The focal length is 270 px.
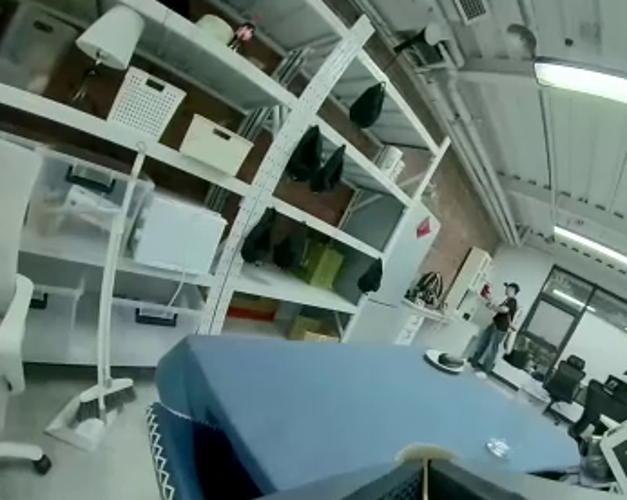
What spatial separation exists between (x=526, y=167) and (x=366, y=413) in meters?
3.694

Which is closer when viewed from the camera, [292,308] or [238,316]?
[238,316]

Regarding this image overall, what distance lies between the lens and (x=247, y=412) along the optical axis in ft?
0.887

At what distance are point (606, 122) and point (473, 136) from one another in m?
1.188

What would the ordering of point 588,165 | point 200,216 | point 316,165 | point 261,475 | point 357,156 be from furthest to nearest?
point 588,165, point 357,156, point 316,165, point 200,216, point 261,475

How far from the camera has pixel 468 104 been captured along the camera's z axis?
2542mm

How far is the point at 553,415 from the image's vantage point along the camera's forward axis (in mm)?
2620

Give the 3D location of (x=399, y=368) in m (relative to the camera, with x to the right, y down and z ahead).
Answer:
(0.181, 0.262, 0.549)

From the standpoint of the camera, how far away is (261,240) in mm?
1336

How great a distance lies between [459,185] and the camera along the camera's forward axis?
10.406 ft

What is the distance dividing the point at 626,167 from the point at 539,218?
2155 mm

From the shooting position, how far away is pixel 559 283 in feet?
11.454

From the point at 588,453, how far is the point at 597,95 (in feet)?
6.558

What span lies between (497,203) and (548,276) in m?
1.905

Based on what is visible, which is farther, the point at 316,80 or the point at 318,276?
the point at 318,276

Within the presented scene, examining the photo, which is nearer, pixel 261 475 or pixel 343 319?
pixel 261 475

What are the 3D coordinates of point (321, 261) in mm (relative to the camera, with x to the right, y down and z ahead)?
(52, 77, 1906)

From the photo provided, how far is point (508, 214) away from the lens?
10.920 ft

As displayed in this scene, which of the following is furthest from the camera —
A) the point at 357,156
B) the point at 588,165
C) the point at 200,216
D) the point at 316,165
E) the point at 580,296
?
the point at 580,296

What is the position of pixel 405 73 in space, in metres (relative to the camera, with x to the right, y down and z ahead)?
(0.652, -1.555, 2.203)

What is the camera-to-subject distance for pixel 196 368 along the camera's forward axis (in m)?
0.331

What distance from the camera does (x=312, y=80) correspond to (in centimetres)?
122.3

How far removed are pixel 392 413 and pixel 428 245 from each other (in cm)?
201.7
